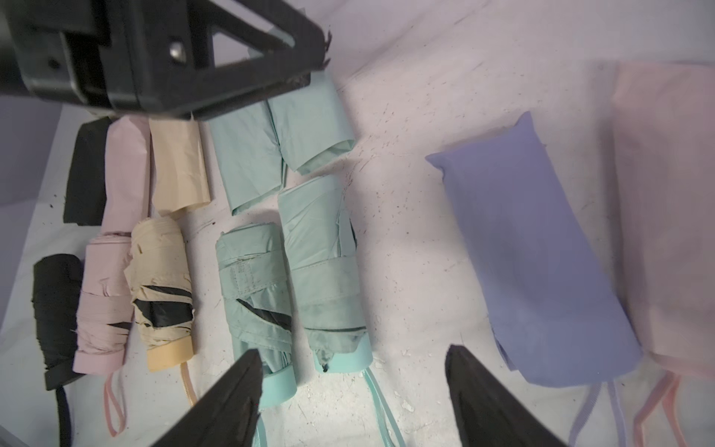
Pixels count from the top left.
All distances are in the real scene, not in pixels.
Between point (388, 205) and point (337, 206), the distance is 5.2 cm.
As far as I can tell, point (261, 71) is 12.5 cm from the camera.
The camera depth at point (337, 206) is 22.7 cm.
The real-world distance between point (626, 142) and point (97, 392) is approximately 60.0 cm.
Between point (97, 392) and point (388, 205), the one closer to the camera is point (388, 205).
